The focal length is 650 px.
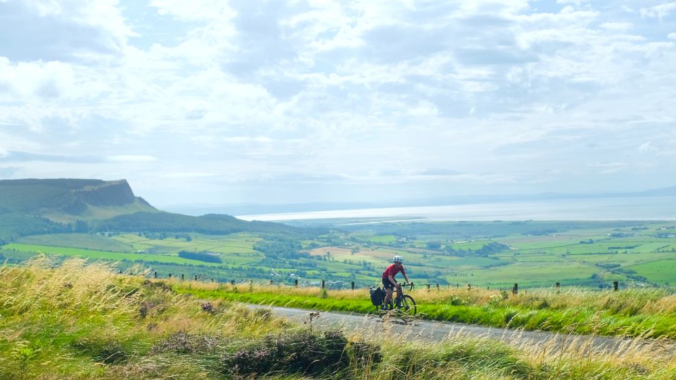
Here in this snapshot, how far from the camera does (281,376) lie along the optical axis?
9876mm

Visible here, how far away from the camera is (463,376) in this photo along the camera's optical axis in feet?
32.4

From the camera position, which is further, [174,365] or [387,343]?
[387,343]

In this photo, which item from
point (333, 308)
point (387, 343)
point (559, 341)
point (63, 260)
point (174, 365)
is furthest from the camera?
point (333, 308)

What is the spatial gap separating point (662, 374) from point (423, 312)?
14.6 meters

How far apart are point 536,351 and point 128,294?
40.7 feet

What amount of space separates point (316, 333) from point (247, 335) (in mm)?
2377

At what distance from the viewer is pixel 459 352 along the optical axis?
1129 centimetres

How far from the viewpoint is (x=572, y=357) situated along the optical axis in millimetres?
10537

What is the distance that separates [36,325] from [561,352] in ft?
30.3

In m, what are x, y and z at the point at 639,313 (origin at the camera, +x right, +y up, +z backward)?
(9.77, -4.00, -20.73)

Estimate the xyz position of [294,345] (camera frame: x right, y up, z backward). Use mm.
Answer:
(-720, -2577, -10701)

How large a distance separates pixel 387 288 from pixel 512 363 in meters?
13.3

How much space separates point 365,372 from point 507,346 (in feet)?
10.6

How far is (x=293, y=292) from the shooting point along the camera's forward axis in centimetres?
3637

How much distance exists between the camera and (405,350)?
35.3ft

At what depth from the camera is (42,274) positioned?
17663 millimetres

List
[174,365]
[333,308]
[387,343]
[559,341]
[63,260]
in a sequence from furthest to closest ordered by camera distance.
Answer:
[333,308] → [63,260] → [559,341] → [387,343] → [174,365]

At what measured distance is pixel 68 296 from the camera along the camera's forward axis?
50.0 feet

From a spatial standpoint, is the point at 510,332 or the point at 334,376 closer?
the point at 334,376

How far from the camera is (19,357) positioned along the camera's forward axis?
938 centimetres

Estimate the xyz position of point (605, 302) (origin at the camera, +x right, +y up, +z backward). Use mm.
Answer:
(9277, -3907, -22254)

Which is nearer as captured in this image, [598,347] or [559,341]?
[598,347]
